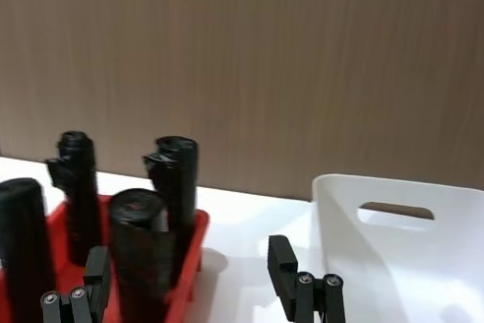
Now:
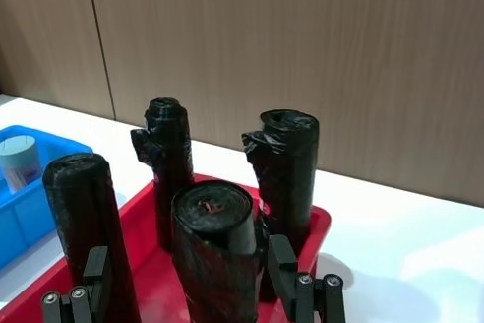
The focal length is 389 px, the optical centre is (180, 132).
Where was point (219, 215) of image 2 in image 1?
[143, 210]
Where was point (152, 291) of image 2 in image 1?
hidden
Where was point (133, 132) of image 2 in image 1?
[47, 161]
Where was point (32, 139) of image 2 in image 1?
out of view
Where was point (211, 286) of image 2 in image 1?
[140, 263]
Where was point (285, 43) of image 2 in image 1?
[162, 84]
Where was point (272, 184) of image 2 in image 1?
[167, 193]
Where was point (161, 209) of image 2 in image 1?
[72, 227]
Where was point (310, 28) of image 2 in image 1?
[181, 72]
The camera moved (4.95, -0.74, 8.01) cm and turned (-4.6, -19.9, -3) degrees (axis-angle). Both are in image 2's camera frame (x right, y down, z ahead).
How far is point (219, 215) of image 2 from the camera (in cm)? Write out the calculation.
In image 1: (143, 210)
Lens distortion: small
With the camera's turn undone = (143, 210) rotated by (4.6, 19.9, 3) degrees = (277, 181)
Disparity in x = 277 - 219 = 58 px
Pixels from centre = 277 - 180 = 97 px
Depth = (focal length * move right - pixels from centre * move ahead) / disparity = (389 * 4.95 - 97 * 8.01) / 58 = (1925.55 - 776.97) / 58 = 1148.58 / 58 = 19.8 cm
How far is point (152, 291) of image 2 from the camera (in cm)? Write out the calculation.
In image 1: hidden, so can't triangulate
Depth by eye ≈ 36.5 cm
